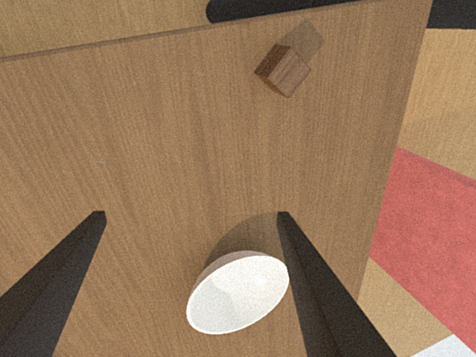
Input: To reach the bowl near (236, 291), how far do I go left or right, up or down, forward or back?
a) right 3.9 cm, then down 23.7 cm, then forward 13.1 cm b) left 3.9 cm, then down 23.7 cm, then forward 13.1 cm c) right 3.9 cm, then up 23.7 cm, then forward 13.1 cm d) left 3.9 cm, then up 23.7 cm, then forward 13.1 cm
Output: a)
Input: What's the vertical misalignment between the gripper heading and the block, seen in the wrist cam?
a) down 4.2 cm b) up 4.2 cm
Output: b)
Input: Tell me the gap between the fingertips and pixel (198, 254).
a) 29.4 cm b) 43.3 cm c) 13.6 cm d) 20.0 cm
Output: d)
